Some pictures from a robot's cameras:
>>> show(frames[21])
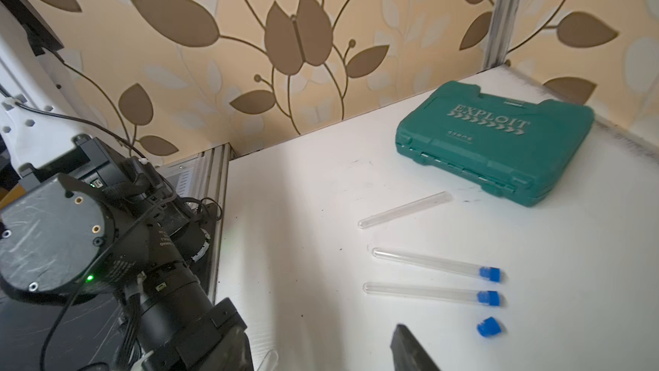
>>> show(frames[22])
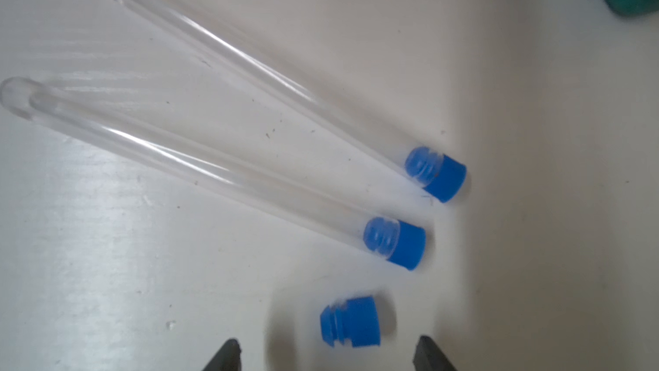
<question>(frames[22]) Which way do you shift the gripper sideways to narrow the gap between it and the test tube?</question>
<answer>Left.</answer>
